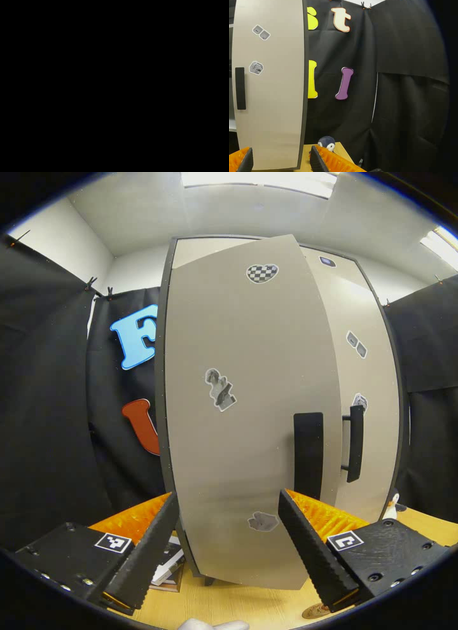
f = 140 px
Input: what depth is the point at (378, 96) at
Output: Roughly 1269 mm from the viewpoint.
Input: Is the point at (324, 117) more distant from the camera than 1500 mm? (Y/N)
Output: N.
Input: Please tell me the depth of the point at (300, 105) as seen from the camera.
Output: Its depth is about 440 mm.
